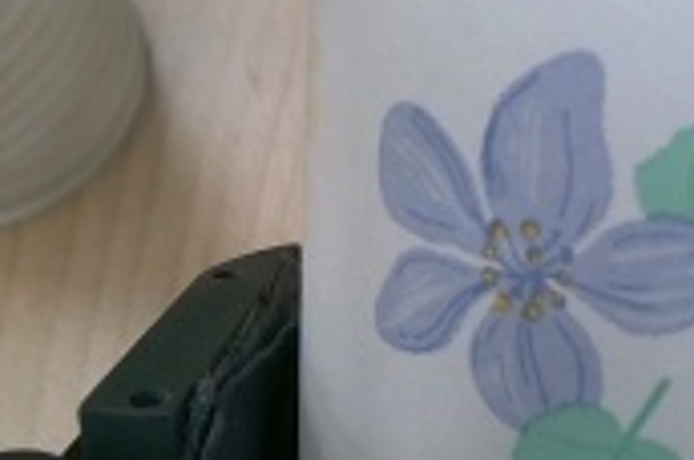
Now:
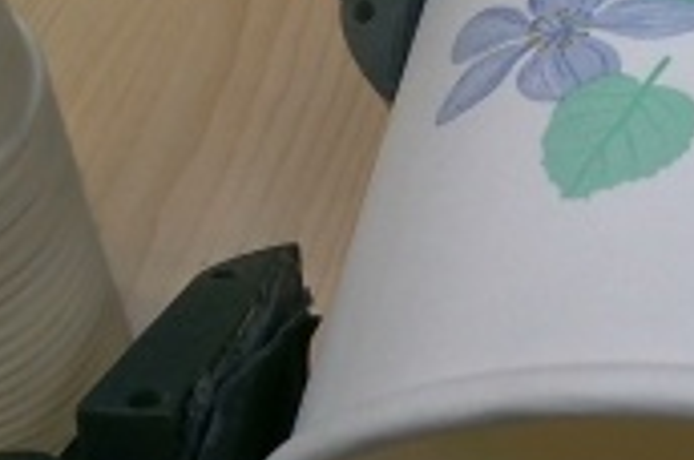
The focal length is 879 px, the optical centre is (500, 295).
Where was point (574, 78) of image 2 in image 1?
moved
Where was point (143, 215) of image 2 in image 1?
out of view
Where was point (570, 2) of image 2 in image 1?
moved
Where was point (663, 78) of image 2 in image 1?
moved
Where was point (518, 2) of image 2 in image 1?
moved
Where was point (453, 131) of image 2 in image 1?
moved
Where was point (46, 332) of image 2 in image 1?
[23, 26]
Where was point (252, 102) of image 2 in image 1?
out of view
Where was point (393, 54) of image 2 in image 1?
moved
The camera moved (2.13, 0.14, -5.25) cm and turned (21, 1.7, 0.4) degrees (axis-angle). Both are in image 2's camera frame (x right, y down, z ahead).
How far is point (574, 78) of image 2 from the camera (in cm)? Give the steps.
Match in image 1: it moved, so can't triangulate
Depth: about 7.3 cm
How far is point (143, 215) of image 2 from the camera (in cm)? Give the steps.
Match in image 1: out of view, so can't triangulate
Depth: about 26.7 cm
